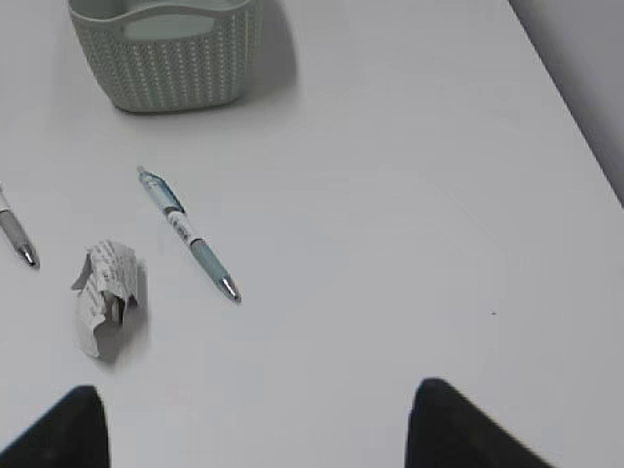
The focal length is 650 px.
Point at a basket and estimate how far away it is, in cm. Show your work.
Position in the image: (162, 56)
Edge pixels: (86, 56), (254, 56)
Span in pixels = 254 - 86 = 168 px
Real span: about 12.7 cm
Distance from the camera = focal length * real span / span in pixels = 650 * 12.7 / 168 = 49.1 cm
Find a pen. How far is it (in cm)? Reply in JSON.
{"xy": [155, 186], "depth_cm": 48.0}
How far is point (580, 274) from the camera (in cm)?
42.4
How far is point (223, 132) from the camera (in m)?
0.520
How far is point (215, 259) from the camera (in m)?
0.432
